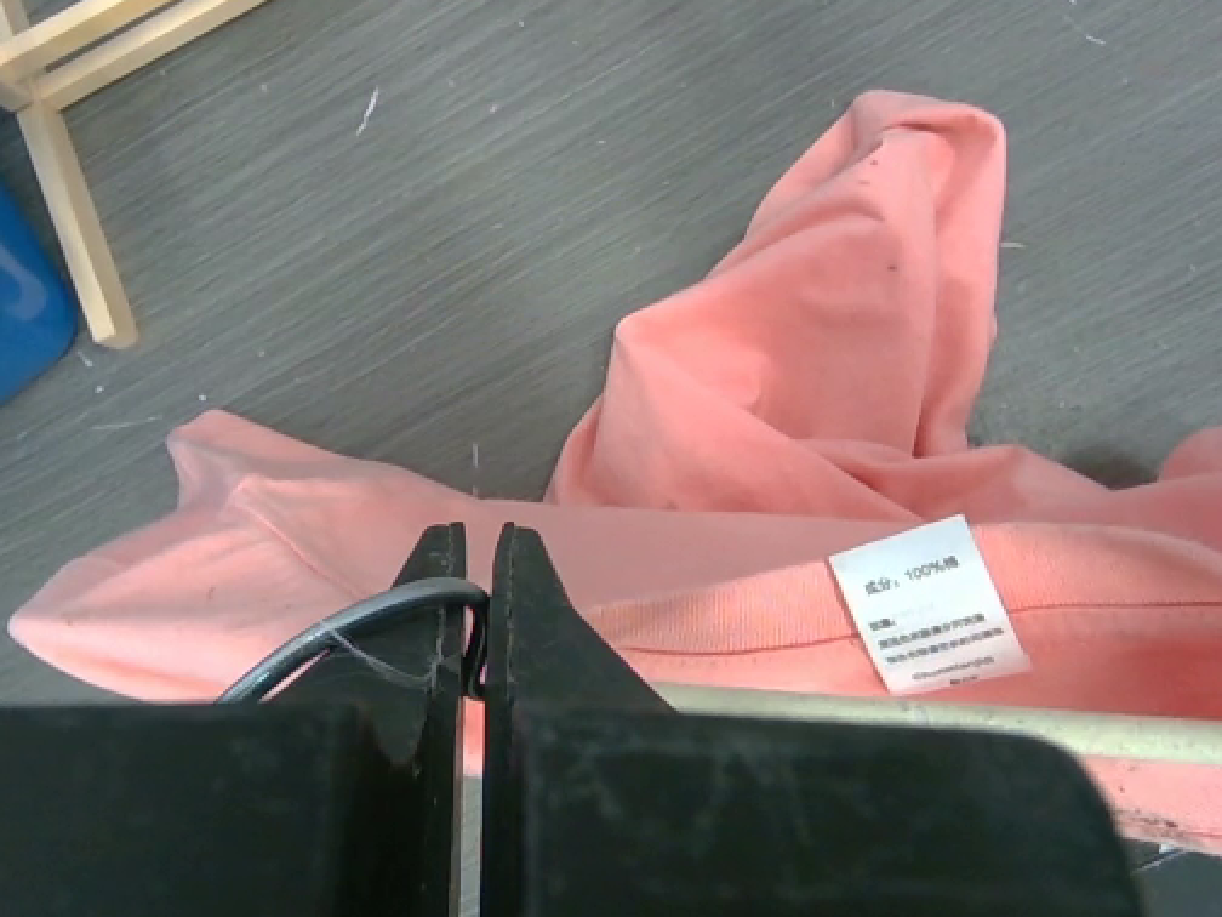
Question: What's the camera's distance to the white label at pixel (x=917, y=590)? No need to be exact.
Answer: 17 centimeters

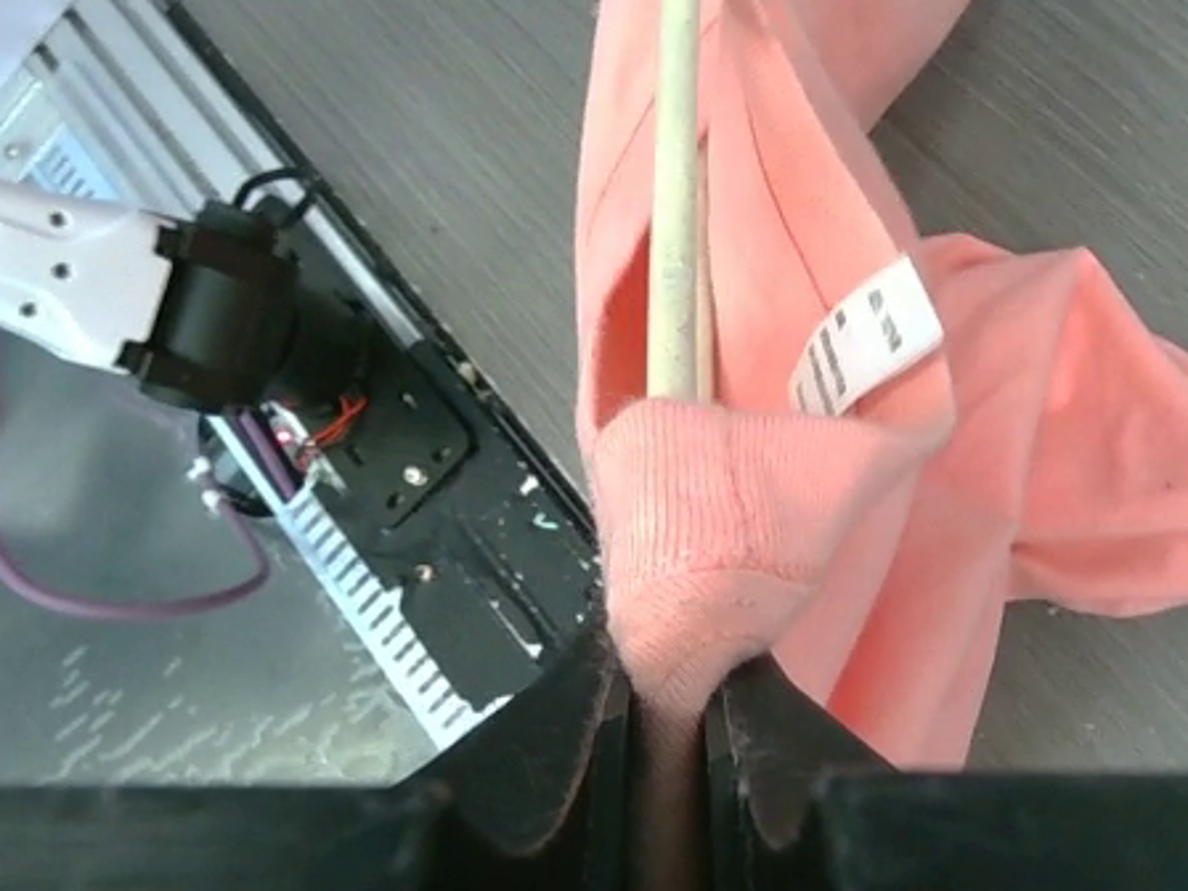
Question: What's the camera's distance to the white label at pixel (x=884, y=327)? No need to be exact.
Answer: 17 centimeters

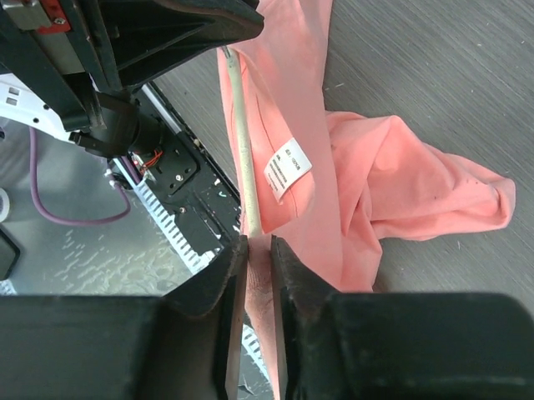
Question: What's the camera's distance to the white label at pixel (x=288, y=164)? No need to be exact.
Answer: 20 centimeters

